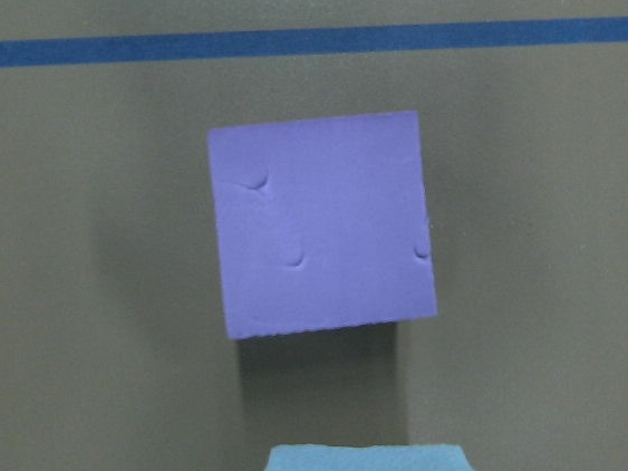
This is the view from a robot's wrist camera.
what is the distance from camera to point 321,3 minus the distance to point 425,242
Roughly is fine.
0.06 m
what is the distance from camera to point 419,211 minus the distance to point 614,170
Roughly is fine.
-0.06 m
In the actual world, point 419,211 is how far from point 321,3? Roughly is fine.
0.10 m
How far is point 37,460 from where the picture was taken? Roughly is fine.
0.19 m
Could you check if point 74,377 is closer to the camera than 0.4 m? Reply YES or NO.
YES
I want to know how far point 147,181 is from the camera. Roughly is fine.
0.19 m
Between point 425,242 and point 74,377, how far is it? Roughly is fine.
0.14 m
